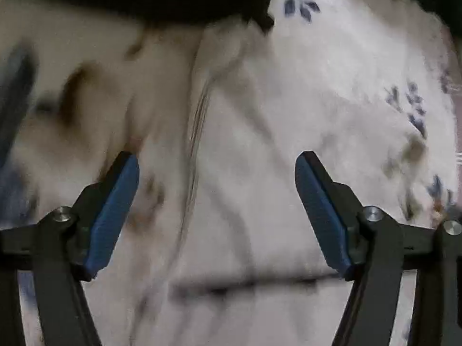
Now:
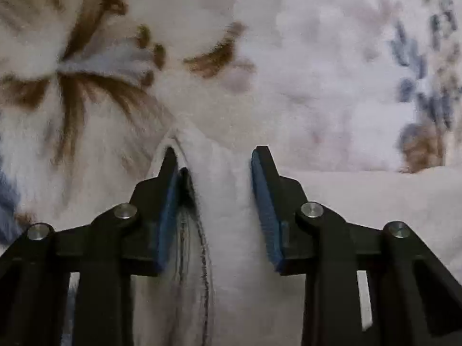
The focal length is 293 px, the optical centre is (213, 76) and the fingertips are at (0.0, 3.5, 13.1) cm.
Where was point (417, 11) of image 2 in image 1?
[390, 127]
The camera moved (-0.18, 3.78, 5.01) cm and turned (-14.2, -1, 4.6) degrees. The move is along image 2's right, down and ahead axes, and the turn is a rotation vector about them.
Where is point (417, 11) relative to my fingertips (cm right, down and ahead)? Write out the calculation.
Same point in image 1: (390, 127)
Lens distortion: too large to triangulate
Estimated depth ≈ 21.3 cm
Right of the camera ≈ 18.4 cm
Down from the camera ≈ -6.0 cm
Offset = (right, down, depth) - fingertips = (18.4, -6.0, 21.3) - (0.0, 3.5, 13.1) = (18.4, -9.5, 8.2) cm
Is that point where the fingertips would close? no
